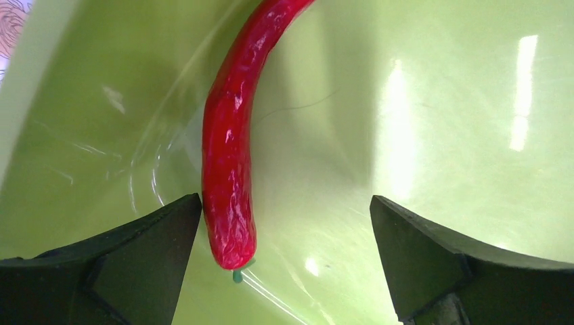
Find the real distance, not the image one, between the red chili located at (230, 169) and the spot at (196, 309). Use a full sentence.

The 3D distance between the red chili located at (230, 169) and the spot at (196, 309) comes to 10.3 cm.

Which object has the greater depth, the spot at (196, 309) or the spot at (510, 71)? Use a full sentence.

Comparing the spot at (510, 71) and the spot at (196, 309), the more distant object is the spot at (196, 309).

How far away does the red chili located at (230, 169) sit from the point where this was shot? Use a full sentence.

Judging by eye, the red chili located at (230, 169) is 12.6 cm from the camera.

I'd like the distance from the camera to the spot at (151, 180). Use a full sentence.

The range from the camera to the spot at (151, 180) is 16.7 cm.

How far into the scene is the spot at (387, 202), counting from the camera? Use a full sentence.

The depth of the spot at (387, 202) is 13.0 cm.

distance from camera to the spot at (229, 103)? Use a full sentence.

The scene depth at the spot at (229, 103) is 11.7 cm.

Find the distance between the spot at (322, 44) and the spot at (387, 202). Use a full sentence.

The distance of the spot at (322, 44) from the spot at (387, 202) is about 7.7 cm.

